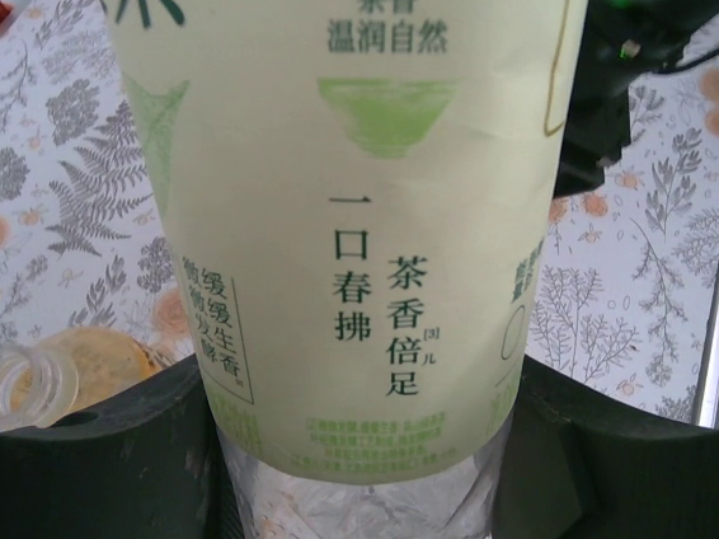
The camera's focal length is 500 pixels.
* **the amber bottle seen at (93, 365) depth (from camera) (centimetres):** 19.4
* **camera range to the point at (83, 237) (centimetres):** 42.1
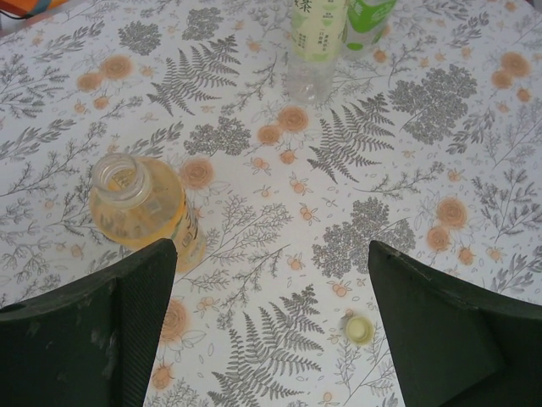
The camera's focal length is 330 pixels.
* **the pale yellow cap seen at (360, 329) depth (from camera) (centimetres):** 36.8
* **camera range to the pale bottle seen at (315, 43) (centimetres):** 35.4
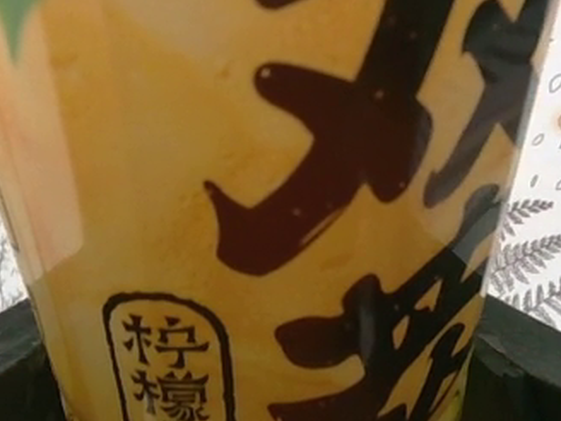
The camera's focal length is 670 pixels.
* **the amber bottle seen at (238, 144) depth (from camera) (centimetres):** 5.4
* **camera range to the point at (301, 385) (centimetres):** 7.0
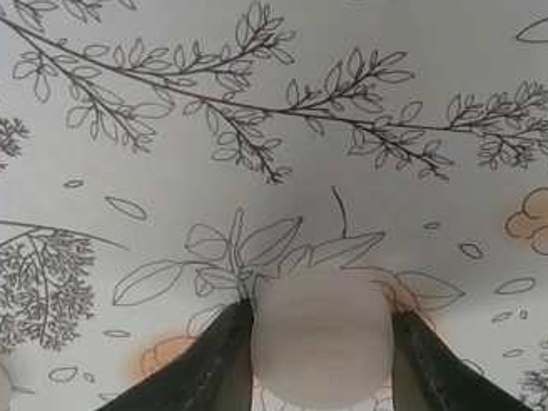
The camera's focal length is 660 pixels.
* **the pale cap seen at (324, 336) depth (from camera) (centimetres):** 13.9
* **camera range to the point at (324, 390) (centimetres):** 14.5
